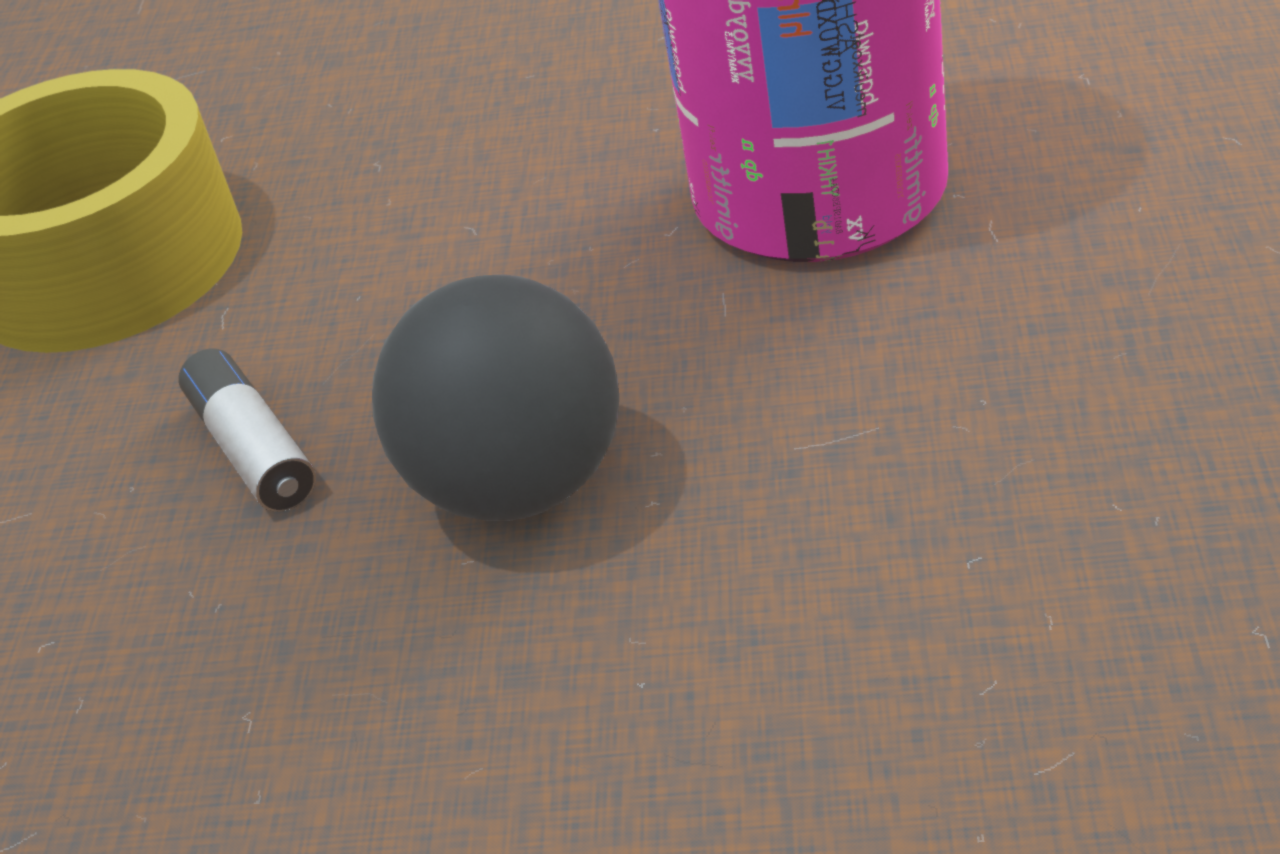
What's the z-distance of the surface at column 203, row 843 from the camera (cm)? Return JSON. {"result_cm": 41.8}
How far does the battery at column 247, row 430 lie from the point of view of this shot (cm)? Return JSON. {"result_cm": 50.2}
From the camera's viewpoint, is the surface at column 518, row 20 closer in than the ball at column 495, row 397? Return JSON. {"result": false}
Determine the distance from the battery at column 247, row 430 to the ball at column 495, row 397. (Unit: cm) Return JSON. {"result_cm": 10.0}
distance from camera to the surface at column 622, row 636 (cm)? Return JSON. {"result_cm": 44.6}
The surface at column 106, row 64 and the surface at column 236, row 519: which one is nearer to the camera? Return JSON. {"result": "surface at column 236, row 519"}
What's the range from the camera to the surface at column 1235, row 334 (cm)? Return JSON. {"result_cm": 49.3}
